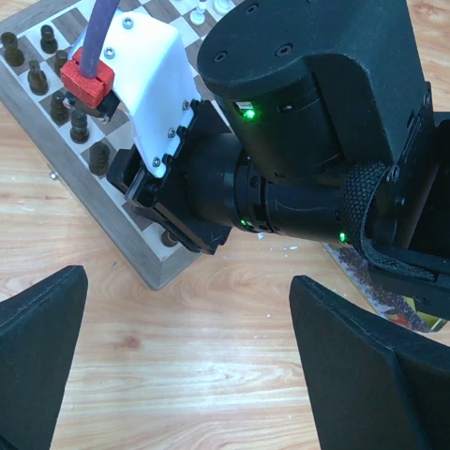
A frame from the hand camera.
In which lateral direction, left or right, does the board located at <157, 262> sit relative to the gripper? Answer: left
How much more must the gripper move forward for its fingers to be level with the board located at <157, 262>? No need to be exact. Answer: 0.14 m ahead.
